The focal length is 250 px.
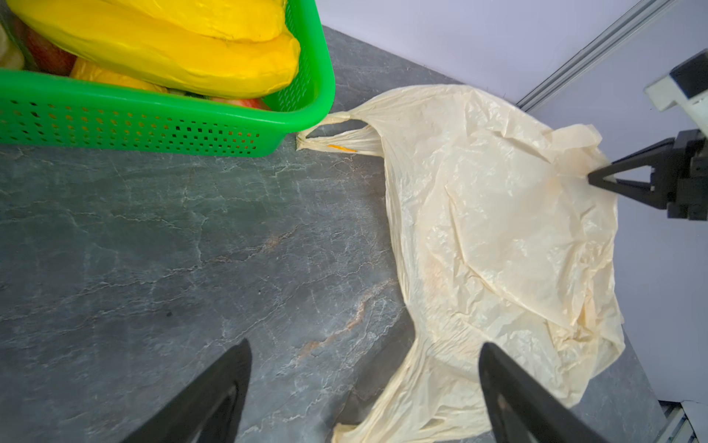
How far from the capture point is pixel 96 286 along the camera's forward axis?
180mm

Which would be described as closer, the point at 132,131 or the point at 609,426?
the point at 132,131

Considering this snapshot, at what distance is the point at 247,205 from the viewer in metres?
0.25

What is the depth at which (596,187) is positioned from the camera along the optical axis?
33.8 cm

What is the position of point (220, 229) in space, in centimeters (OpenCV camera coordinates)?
(-12.8, 1.0, 23.2)

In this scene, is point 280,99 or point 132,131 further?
point 280,99

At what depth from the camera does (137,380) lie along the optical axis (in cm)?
17.2

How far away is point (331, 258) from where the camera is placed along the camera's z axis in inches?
10.71

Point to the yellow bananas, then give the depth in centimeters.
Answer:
[172, 50], 17.1 centimeters

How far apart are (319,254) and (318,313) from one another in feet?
0.18

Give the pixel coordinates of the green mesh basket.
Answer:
(134, 126)

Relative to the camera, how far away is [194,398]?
6.7 centimetres

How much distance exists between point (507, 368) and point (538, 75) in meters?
0.83

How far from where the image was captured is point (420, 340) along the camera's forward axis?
0.914 feet

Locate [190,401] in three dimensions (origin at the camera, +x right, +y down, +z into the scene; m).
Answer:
(-0.045, 0.046, 0.066)

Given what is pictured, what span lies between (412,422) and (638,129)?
752 millimetres

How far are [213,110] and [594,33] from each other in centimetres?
84.6

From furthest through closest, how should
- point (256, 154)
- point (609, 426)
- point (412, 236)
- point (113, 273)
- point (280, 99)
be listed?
point (609, 426), point (412, 236), point (280, 99), point (256, 154), point (113, 273)

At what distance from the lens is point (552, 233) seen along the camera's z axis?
35.4 cm
